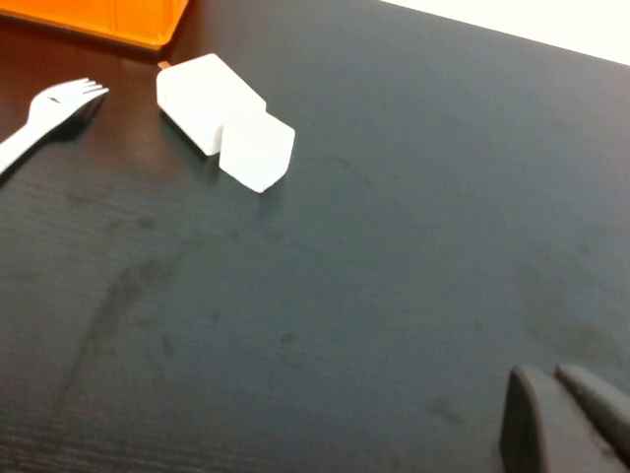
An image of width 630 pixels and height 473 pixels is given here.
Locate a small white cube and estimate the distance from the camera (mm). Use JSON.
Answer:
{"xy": [256, 149], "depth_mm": 332}

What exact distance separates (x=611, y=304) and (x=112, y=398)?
0.925 ft

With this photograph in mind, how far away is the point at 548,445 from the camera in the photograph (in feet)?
0.28

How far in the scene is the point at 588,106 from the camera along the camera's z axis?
1.570 ft

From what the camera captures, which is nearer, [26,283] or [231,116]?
[26,283]

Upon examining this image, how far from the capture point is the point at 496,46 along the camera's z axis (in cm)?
50.4

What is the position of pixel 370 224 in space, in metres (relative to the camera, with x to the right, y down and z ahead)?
(0.034, -0.015, 0.356)

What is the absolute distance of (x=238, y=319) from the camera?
29.9cm

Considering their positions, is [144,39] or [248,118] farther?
[144,39]

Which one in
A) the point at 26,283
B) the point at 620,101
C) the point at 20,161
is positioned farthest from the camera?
the point at 620,101

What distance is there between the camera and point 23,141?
1.090ft

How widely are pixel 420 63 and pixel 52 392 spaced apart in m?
0.35

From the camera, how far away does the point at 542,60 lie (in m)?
0.51

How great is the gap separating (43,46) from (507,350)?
341 mm

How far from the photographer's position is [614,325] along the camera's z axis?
34.7 cm

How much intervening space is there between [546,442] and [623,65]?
0.54m

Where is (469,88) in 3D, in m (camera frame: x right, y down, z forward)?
(0.119, -0.124, 0.461)

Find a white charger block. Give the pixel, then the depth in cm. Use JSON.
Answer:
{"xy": [211, 110], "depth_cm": 34.5}

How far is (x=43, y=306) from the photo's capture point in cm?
28.3
